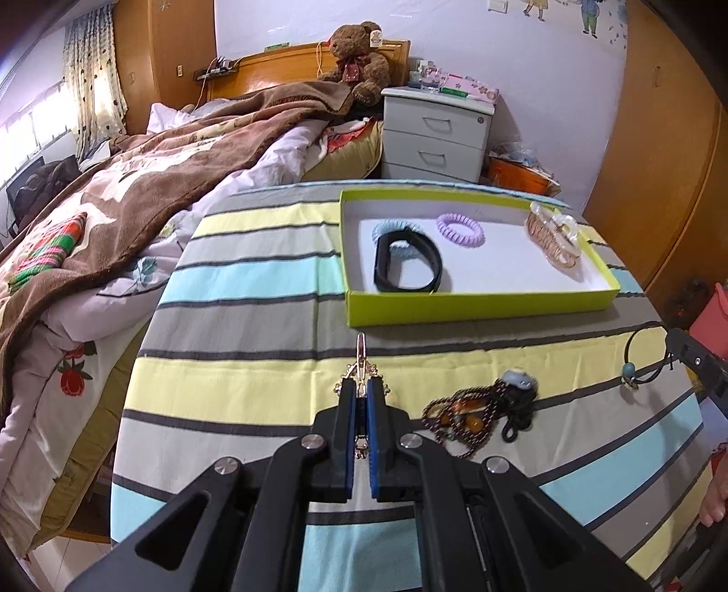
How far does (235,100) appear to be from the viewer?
125.6cm

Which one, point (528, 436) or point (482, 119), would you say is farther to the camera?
point (482, 119)

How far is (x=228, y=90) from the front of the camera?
1298mm

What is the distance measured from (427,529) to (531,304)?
197mm

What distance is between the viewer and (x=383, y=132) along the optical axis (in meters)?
0.890

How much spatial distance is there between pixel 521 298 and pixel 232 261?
252 millimetres

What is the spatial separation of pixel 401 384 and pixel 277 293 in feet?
0.393

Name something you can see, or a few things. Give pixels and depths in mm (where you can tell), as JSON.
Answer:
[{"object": "black band", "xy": [406, 259]}, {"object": "brown blanket", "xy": [137, 191], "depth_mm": 461}, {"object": "purple coil tie", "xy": [461, 227]}, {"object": "light-blue coil tie", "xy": [389, 227]}, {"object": "grey nightstand", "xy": [434, 136], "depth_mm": 831}, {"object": "clear-and-gold hair clip", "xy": [555, 237]}]

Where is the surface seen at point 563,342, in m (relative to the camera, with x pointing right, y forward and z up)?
(0.172, 0.191, -0.024)

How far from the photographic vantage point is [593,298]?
0.636 feet

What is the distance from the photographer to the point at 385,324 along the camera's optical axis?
0.198 m

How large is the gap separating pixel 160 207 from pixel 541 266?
0.616m

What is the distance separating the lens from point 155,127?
111.4 centimetres

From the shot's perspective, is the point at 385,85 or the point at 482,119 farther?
the point at 385,85

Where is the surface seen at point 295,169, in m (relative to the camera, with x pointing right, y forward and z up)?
(-0.151, 0.587, 0.340)

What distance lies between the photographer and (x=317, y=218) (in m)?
0.288

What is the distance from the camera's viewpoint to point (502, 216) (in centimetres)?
29.3

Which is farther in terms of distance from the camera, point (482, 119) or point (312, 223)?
point (482, 119)
